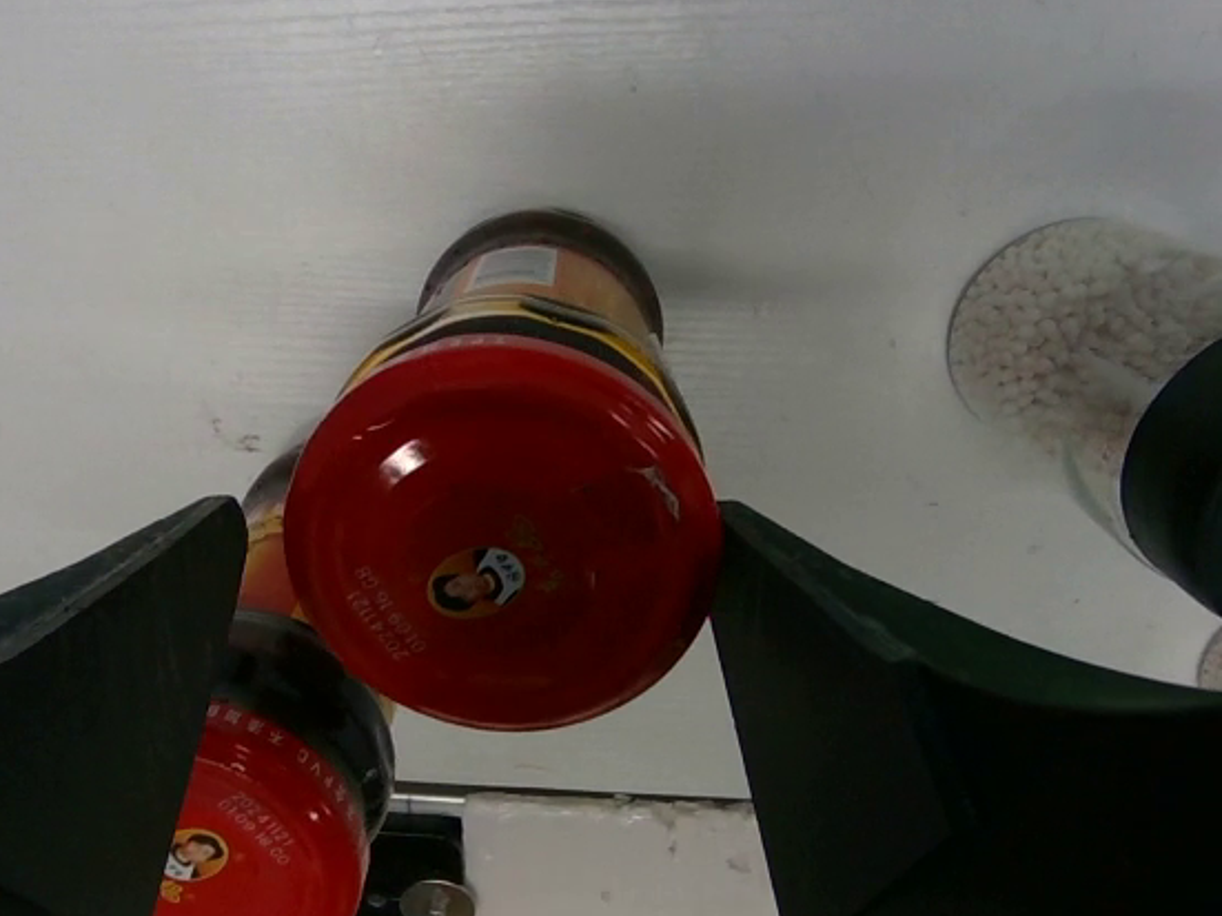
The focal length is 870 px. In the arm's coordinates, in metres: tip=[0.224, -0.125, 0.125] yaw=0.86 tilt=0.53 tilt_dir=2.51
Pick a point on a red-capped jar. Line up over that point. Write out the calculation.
Red-capped jar: pixel (504, 560)
Spot straight below the gripper: (470, 515)
Error right in the picture ≈ 0.007 m
Error up in the picture ≈ 0.005 m, ignoring height (the point only appears below the landing spot because of the viewpoint)
Picture right, in the arm's axes = (cos(yaw), sin(yaw)) = (cos(0.86), sin(0.86)) = (0.652, 0.758)
Picture up, in the arm's axes = (-sin(yaw), cos(yaw)) = (-0.758, 0.652)
Move = error right · picture right + error up · picture up = 0.007 · (0.652, 0.758) + 0.005 · (-0.758, 0.652) = (0.001, 0.009) m
New position = tip + move = (0.224, -0.125) + (0.001, 0.009) = (0.225, -0.116) m
Distance to move = √(0.001² + 0.009²) = 0.009 m
Lined up already (within 0.02 m)? 0.009 < 0.02, so yes
